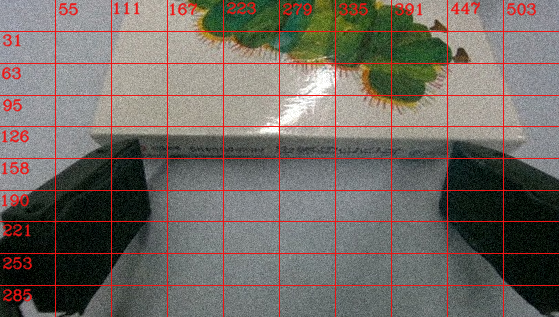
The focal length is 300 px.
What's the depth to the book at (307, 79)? 3.8 inches.
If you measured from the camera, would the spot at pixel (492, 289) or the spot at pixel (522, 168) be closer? The spot at pixel (522, 168).
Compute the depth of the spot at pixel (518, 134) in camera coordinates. 3.6 inches.
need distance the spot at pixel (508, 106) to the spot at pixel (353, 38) 2.1 inches.
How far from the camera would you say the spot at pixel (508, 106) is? 3.8 inches.
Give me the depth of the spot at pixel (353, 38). 4.0 inches.
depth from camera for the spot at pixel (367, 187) 3.9 inches.
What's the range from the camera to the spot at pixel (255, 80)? 3.8 inches.
